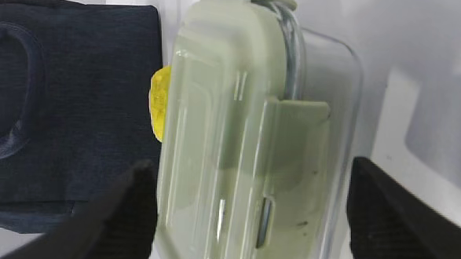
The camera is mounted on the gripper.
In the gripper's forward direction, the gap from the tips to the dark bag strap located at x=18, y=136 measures 7 inches.
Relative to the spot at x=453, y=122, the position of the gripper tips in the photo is lower.
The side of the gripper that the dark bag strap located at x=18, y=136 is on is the left.
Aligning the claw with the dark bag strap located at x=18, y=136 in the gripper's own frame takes 7 inches left and 3 inches down.
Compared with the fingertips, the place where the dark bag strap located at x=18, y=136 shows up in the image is higher.
